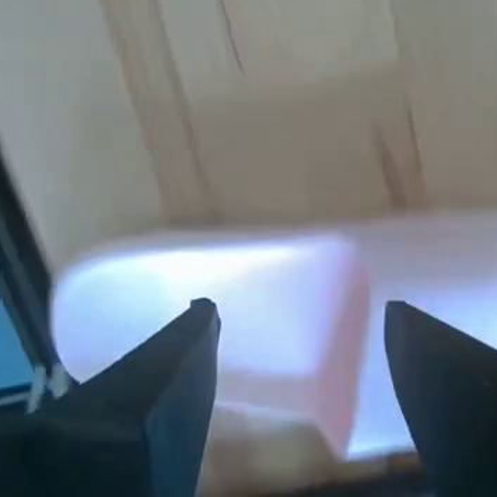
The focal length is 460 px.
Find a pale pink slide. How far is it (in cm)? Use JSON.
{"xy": [354, 342], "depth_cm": 17.8}
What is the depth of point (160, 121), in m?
0.21
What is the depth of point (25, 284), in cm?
24.1
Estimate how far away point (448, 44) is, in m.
0.20
